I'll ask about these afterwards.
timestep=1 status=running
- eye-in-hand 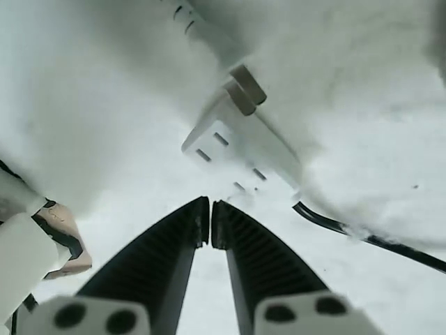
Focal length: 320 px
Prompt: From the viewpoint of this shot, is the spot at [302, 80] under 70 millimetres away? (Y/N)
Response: N

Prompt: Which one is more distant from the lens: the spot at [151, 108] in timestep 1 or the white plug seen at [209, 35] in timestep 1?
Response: The spot at [151, 108] in timestep 1

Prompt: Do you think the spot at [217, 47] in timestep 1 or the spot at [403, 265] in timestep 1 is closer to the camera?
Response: The spot at [217, 47] in timestep 1

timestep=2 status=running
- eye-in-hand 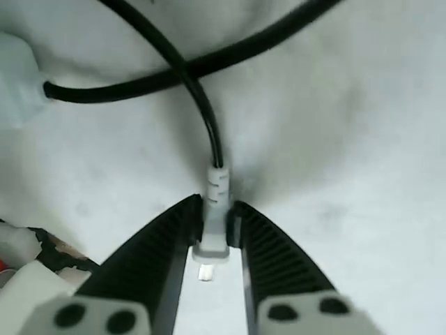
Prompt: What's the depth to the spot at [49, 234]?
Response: Approx. 226 millimetres

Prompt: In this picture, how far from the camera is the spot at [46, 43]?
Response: Approx. 108 millimetres

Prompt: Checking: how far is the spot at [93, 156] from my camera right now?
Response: Approx. 140 millimetres

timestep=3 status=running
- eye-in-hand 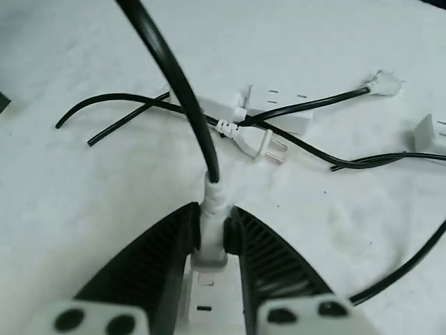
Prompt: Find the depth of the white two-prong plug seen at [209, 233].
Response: Approx. 126 millimetres

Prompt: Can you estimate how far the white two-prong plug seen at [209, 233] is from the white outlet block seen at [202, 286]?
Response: Approx. 64 millimetres

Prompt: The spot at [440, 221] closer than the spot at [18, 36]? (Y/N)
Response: Y

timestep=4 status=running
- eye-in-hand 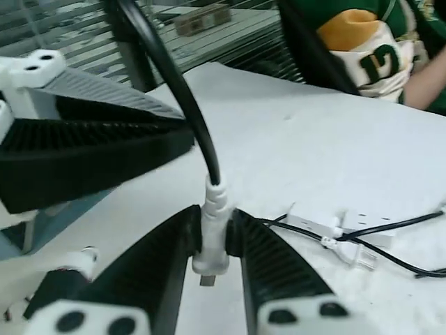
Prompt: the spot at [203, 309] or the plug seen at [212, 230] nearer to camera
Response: The plug seen at [212, 230]

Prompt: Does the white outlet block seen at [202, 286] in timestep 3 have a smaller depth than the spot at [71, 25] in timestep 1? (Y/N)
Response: N

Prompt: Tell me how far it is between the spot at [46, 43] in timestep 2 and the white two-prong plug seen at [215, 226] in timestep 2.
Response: Approx. 87 millimetres

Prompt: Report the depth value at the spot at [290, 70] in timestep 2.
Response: Approx. 83 millimetres

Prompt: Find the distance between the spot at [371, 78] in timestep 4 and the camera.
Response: Approx. 523 millimetres

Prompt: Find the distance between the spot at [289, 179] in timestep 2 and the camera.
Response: Approx. 107 millimetres

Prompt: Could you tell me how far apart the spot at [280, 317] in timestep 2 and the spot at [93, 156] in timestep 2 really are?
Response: Approx. 104 millimetres

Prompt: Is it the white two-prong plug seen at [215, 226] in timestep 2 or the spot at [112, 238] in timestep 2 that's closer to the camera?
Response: The white two-prong plug seen at [215, 226] in timestep 2

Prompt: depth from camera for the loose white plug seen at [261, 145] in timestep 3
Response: Approx. 226 millimetres

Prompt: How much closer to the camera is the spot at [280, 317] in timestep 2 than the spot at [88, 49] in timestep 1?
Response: 73 millimetres

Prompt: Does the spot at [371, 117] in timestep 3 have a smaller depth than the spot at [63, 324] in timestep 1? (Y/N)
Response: N

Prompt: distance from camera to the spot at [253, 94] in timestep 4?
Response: Approx. 639 millimetres

